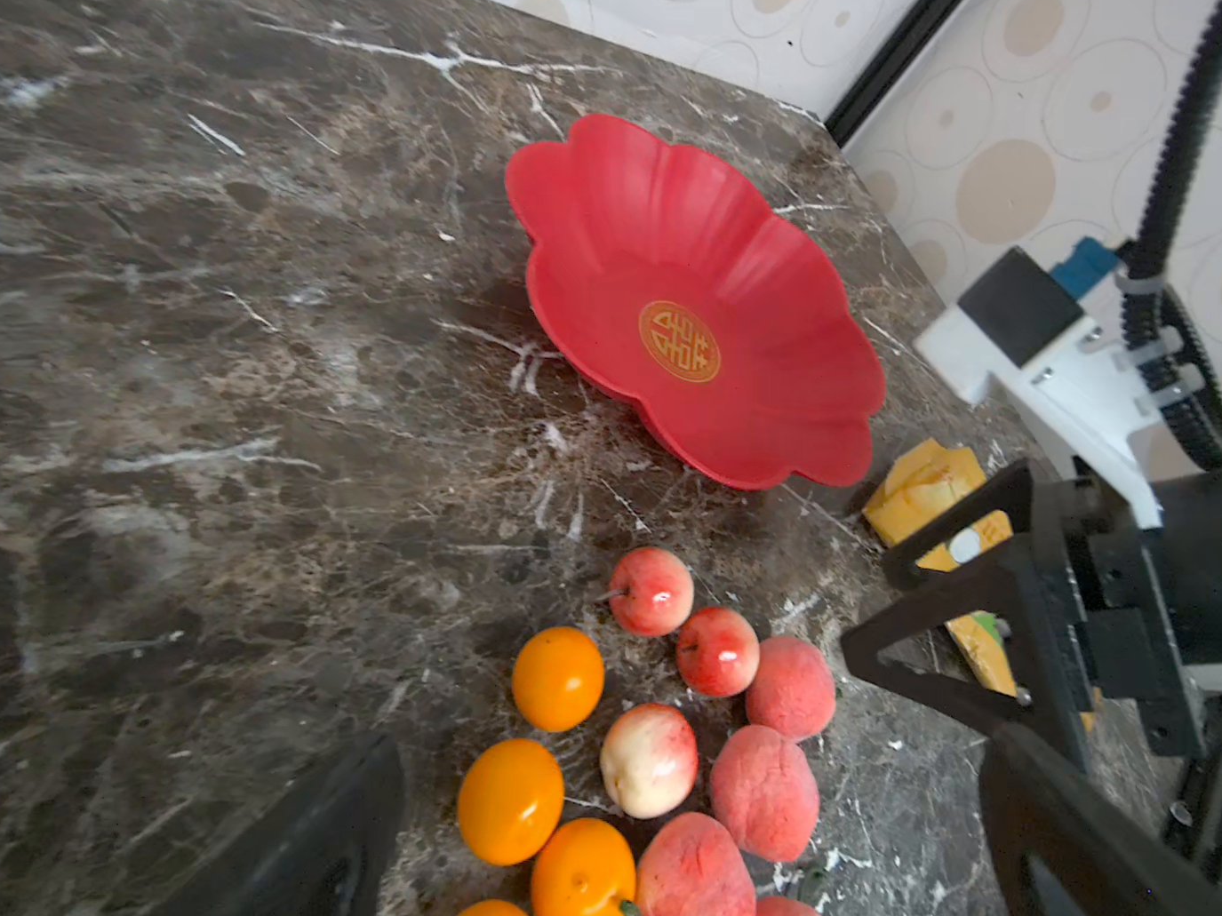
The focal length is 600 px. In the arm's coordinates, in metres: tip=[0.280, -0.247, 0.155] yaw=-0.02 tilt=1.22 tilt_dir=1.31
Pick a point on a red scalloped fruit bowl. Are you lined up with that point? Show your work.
Red scalloped fruit bowl: at (690, 301)
Where the gripper would land if lowered straight down: (439, 854)
Offset right in the picture ~ 0.091 m
Offset up in the picture ~ 0.298 m
Picture right, in the arm's axes = (cos(yaw), sin(yaw)) = (cos(-0.02), sin(-0.02)) = (1.000, -0.020)
Picture up, in the arm's axes = (-sin(yaw), cos(yaw)) = (0.020, 1.000)
Move = offset right * picture right + offset up * picture up = 0.091 * (1.000, -0.020) + 0.298 * (0.020, 1.000) = (0.097, 0.296) m
Target = tip + move = (0.280, -0.247) + (0.097, 0.296) = (0.377, 0.049) m
Distance to move = sqrt(0.097**2 + 0.296**2) = 0.311 m
Lined up (within 0.02 m)? 0.311 >= 0.02, so no
